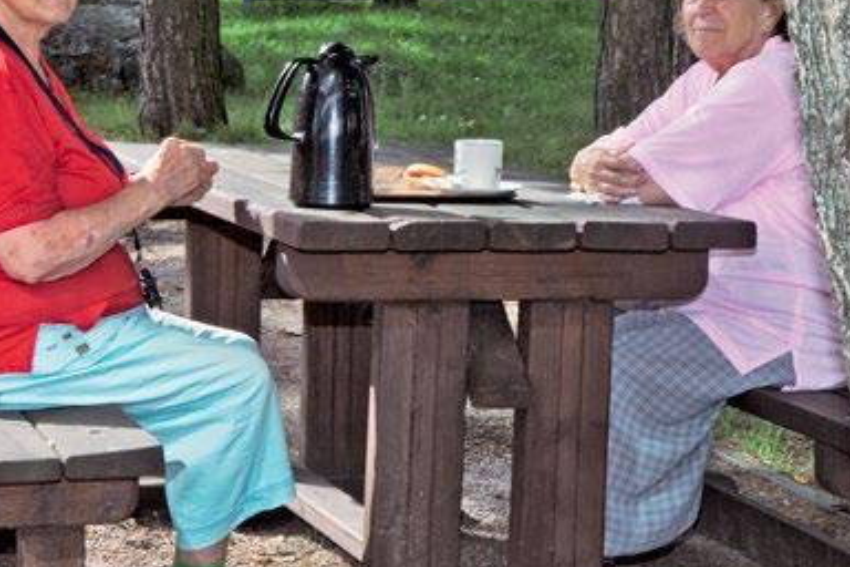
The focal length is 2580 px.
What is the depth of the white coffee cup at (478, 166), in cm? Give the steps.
Edges: (478, 137), (478, 188)
True size ≈ 10.5 cm
Size in the image = 188 − 137 = 51 px
Distance = focal length × true size / size in the image = 2580 × 10.5 / 51 = 531.2 cm
